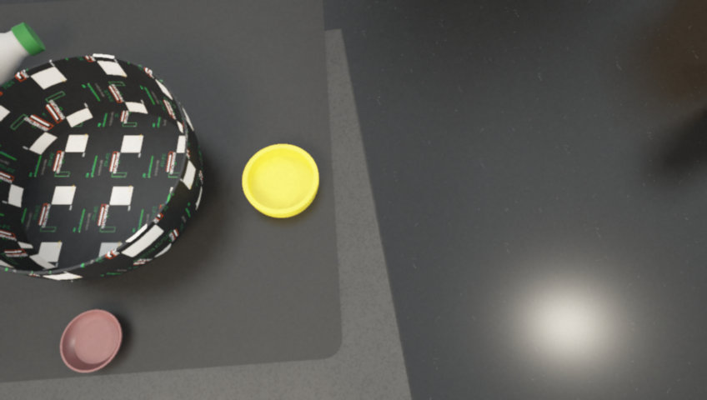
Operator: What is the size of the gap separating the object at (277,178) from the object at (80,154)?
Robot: ~36 mm
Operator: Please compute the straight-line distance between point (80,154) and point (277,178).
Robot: ~197 mm
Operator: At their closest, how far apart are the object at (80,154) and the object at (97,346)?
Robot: ~26 mm
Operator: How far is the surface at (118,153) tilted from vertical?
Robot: ~90°
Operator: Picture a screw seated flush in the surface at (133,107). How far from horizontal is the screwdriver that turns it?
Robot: ~19°
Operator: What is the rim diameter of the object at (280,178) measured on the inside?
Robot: ~62 mm
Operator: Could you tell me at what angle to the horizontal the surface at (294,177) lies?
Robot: ~0°
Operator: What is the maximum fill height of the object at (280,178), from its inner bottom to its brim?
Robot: ~13 mm
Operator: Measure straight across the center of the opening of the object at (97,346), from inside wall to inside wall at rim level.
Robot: ~47 mm
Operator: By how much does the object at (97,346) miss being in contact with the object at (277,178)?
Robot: ~149 mm
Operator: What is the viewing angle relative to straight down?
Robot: ~20°
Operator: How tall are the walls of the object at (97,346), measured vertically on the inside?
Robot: ~9 mm
